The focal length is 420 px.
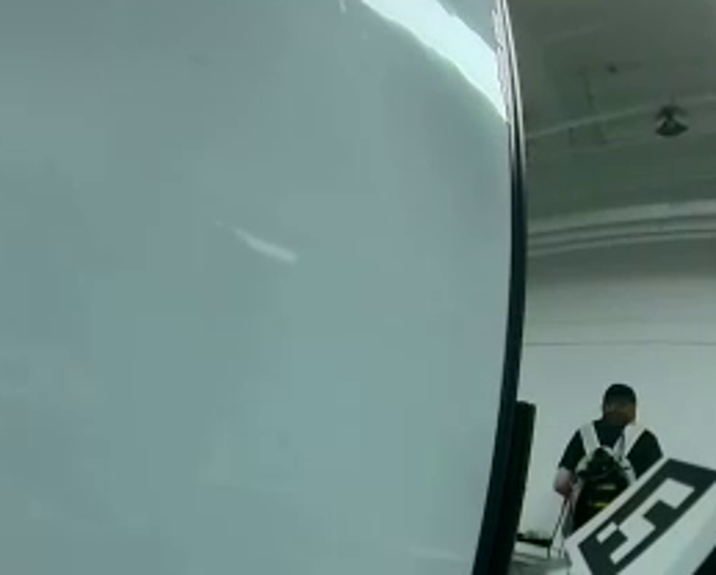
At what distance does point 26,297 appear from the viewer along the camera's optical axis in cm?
11.2

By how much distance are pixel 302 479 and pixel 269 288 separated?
87 millimetres

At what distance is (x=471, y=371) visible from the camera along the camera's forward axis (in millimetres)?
283

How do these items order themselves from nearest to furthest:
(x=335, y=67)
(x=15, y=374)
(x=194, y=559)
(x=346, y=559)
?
(x=15, y=374)
(x=194, y=559)
(x=346, y=559)
(x=335, y=67)

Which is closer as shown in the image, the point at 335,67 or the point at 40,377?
the point at 40,377

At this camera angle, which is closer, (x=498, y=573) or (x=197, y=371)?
(x=197, y=371)

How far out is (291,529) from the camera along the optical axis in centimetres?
16.2

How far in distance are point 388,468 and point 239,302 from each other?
0.396ft

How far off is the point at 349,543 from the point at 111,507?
124mm

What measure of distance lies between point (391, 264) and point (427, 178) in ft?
0.245

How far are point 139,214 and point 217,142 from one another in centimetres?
5.0

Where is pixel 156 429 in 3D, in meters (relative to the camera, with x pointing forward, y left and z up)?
(0.131, 0.072, -0.048)

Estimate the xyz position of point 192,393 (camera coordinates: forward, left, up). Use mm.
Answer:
(145, 62, -37)

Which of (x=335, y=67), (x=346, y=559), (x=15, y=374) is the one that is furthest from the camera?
(x=335, y=67)

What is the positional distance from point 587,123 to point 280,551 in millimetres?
3282

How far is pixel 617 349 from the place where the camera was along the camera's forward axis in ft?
8.671

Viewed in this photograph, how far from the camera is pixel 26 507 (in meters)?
0.092

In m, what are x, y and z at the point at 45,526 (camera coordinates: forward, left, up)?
(0.094, 0.101, -0.071)

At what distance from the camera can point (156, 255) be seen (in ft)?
0.485

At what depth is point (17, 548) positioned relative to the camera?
8.5 centimetres

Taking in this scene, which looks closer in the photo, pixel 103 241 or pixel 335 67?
pixel 103 241

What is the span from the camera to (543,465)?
8.185ft

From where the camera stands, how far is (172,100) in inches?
6.59
